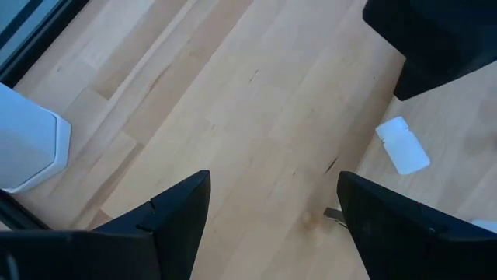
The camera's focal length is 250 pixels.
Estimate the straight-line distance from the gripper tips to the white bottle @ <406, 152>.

Something like 23.3 centimetres.

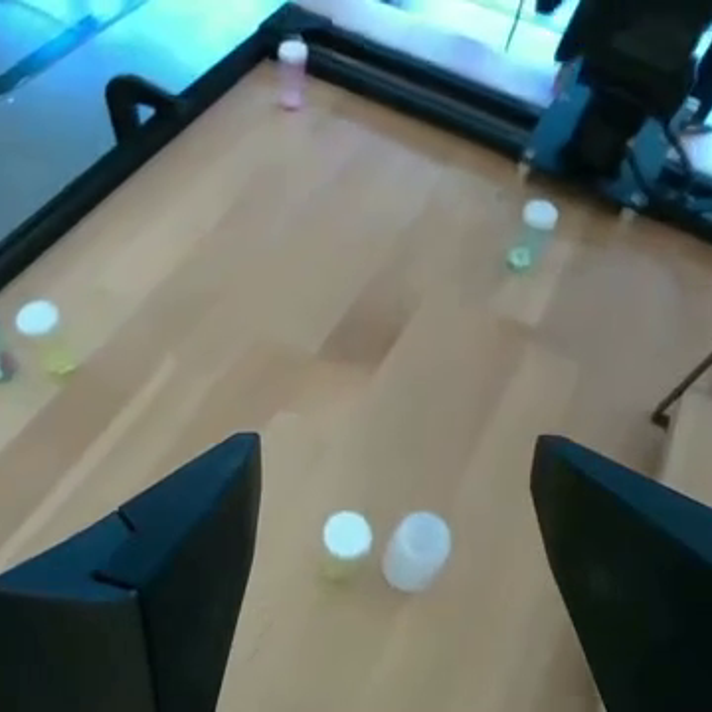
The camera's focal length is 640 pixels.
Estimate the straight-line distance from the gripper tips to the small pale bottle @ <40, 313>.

Something like 38.0 centimetres.

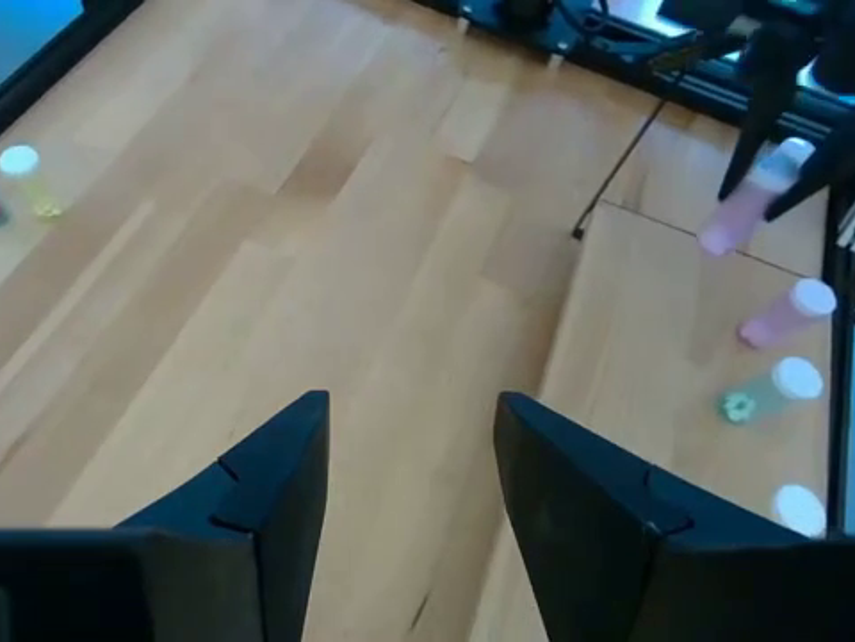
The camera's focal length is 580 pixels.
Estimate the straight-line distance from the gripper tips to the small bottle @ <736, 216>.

Something like 30.8 centimetres.

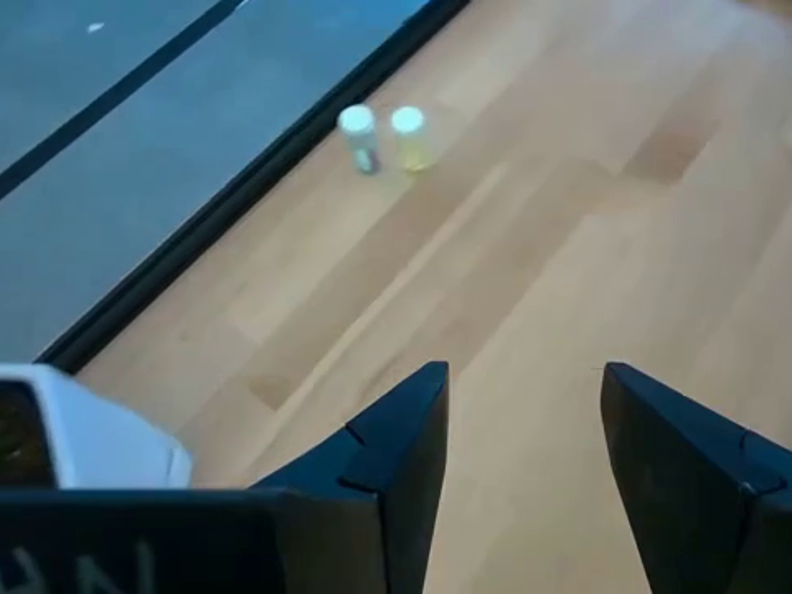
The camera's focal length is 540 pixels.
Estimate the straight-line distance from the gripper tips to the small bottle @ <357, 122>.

Something like 37.6 centimetres.

